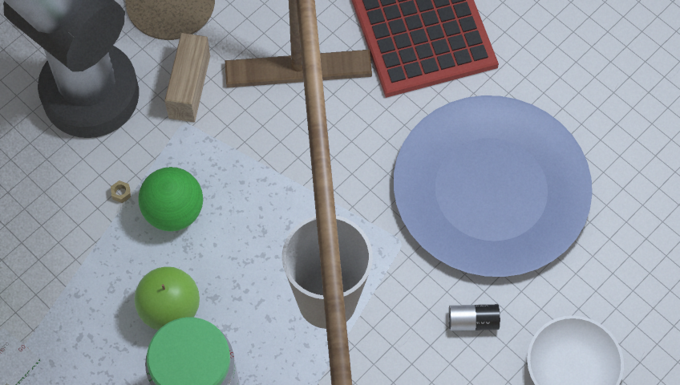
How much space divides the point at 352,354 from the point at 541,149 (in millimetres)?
305

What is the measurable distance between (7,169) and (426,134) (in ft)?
1.474

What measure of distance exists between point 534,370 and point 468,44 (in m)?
0.375

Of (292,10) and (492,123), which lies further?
(492,123)

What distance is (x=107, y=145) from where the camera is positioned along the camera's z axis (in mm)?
1553

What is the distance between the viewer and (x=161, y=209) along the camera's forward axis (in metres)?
1.460

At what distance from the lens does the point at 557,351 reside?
1459mm

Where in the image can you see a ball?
(170, 199)

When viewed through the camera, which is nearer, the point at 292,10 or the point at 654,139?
the point at 292,10

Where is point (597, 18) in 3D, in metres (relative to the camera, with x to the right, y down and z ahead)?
(0.289, -0.196, 1.622)

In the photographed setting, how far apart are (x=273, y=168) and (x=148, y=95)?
0.163 meters

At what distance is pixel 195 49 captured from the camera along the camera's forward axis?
155.0 cm

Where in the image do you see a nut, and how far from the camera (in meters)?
(119, 186), 1.526 meters

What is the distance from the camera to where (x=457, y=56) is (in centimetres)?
158.1

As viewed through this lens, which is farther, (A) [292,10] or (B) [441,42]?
(B) [441,42]

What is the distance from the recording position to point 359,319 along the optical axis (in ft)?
4.840

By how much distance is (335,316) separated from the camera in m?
1.015

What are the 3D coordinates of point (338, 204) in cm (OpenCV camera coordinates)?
(-0.1, 1.2, 152.7)

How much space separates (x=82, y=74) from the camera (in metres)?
1.471
